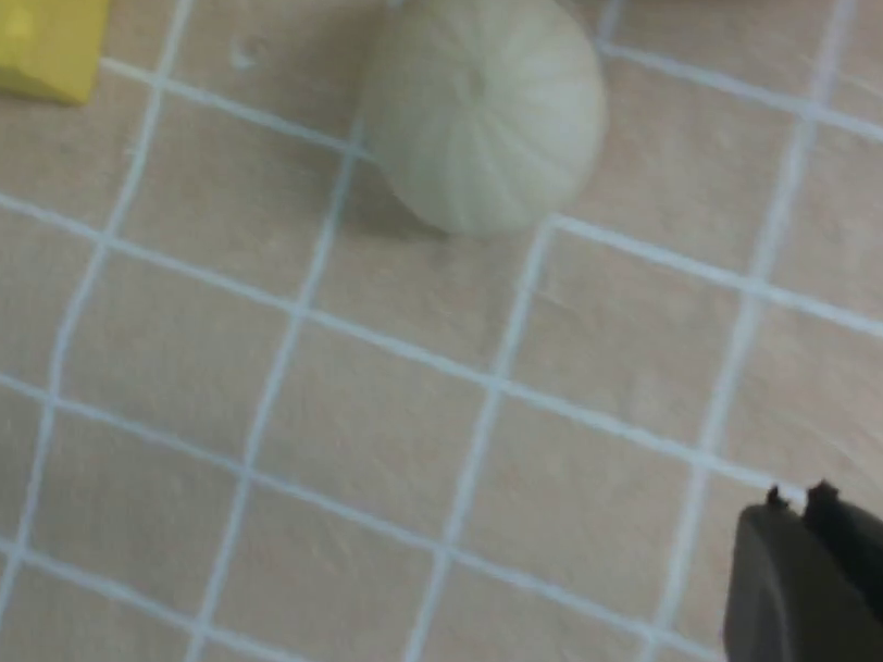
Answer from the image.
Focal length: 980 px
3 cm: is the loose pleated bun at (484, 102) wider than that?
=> yes
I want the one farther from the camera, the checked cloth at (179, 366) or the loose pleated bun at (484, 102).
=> the checked cloth
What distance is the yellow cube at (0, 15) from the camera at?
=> 20.1 cm
